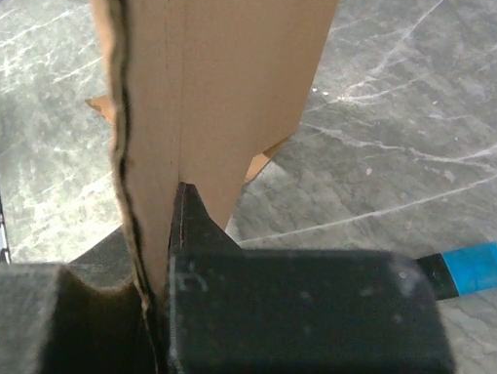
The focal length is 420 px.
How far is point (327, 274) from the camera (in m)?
0.033
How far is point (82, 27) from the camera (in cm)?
60.7
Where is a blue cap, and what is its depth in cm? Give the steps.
Pixel: (477, 264)
Endpoints: (474, 246), (483, 289)
Span in pixels = √((483 − 474)² + (289 − 246)²) = 44 px
True span ≈ 2.5 cm
Depth = focal length × true span ÷ span in pixels = 420 × 2.5 ÷ 44 = 23.9 cm
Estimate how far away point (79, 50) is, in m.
0.584
